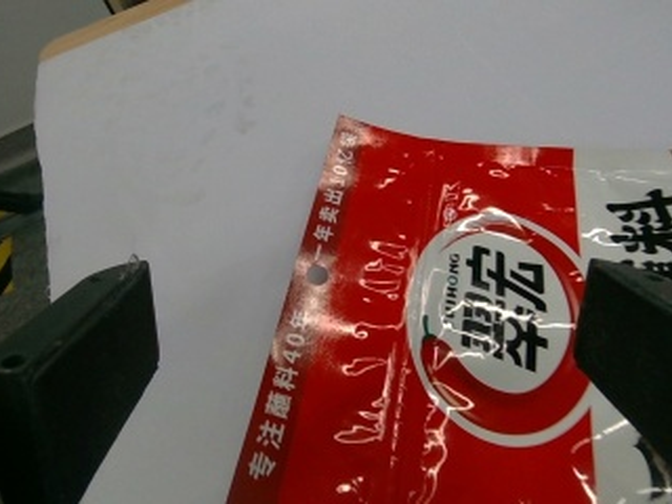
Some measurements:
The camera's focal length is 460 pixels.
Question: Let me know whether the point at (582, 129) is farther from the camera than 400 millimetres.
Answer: no

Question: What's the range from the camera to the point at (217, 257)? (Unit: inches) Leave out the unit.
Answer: 8.2

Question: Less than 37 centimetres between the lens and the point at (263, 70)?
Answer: yes

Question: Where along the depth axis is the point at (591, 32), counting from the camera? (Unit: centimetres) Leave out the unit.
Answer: 25.8

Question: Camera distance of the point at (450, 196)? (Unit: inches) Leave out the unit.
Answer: 7.5

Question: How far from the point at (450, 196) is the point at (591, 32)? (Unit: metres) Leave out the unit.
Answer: 0.152

